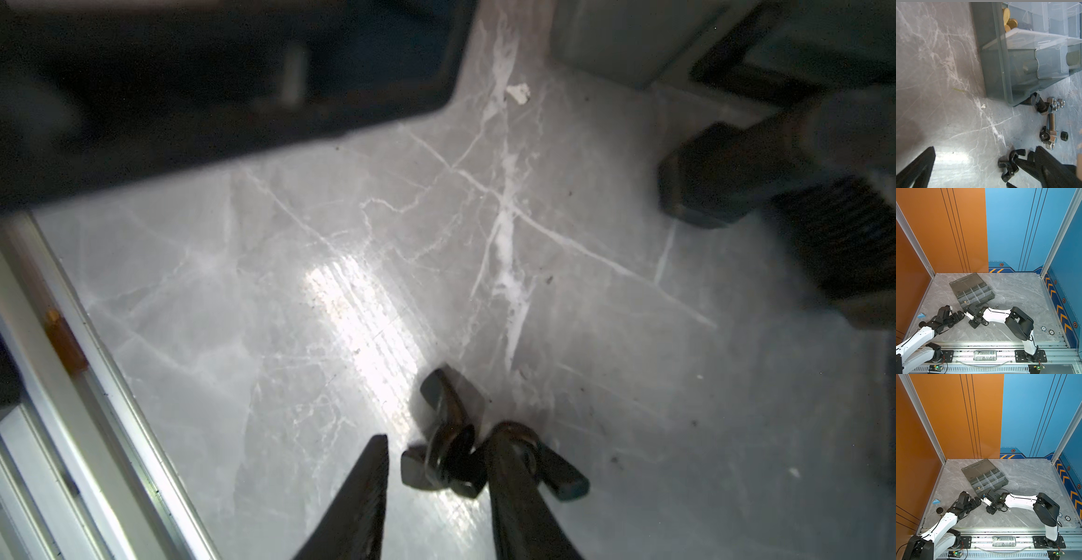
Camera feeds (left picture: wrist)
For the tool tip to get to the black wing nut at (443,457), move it 0.3 centimeters right, 0.5 centimeters down and 0.1 centimeters forward.
